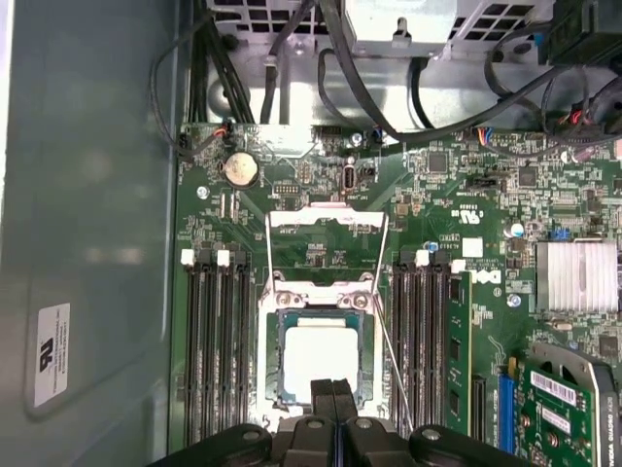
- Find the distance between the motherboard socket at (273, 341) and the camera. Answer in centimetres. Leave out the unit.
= 23.3
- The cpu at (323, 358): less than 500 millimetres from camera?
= yes
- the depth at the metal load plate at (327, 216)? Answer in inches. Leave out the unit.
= 9.4
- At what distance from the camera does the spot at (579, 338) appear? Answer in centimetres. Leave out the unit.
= 24.0
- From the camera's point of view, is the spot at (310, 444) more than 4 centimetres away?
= yes
